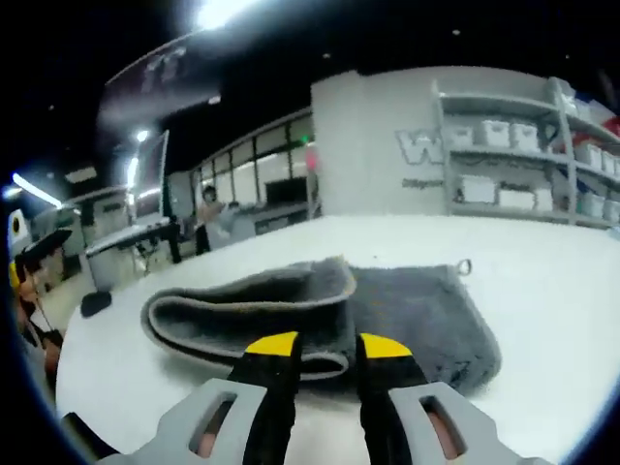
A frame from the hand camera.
Camera-to-thick lip near (x=242, y=310) range? [feet] 0.4
distance from camera to pixel (x=397, y=79)? [feet] 6.7
Of the two, pixel (x=402, y=180) and pixel (x=435, y=244), which one is farther back? pixel (x=402, y=180)
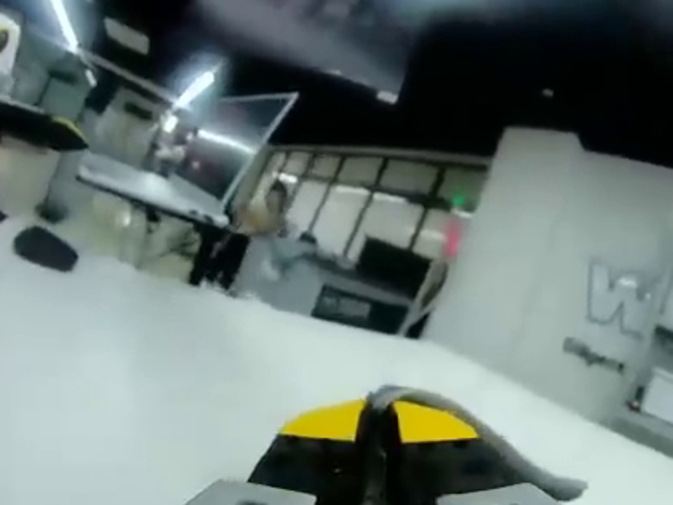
Camera-to-pixel (x=560, y=206) range? [feet] 7.7
distance from camera to pixel (x=99, y=277)? [feet] 1.3
Of the two, pixel (x=477, y=213) and pixel (x=154, y=411), which one is farther back? pixel (x=477, y=213)
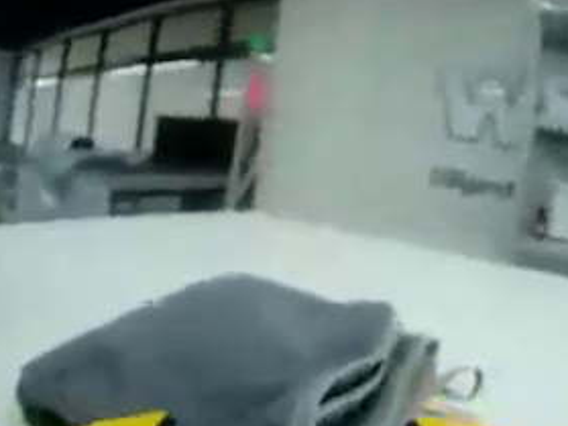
Camera-to-folded grey towel near (x=231, y=400) range? [feet] 0.5
distance from camera to pixel (x=402, y=15)? [feet] 8.5
Of the two, pixel (x=200, y=312) and pixel (x=129, y=261), which one is farther back? pixel (x=129, y=261)
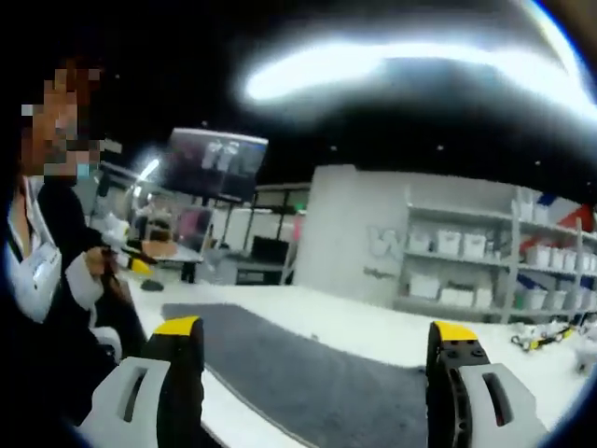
Camera-to-white table near (x=373, y=336) range? [feet] 2.1
distance from camera to pixel (x=437, y=286)? [feet] 6.6
Of the two, pixel (x=317, y=201) and the screen near (x=216, y=163), which one is farther back? pixel (x=317, y=201)
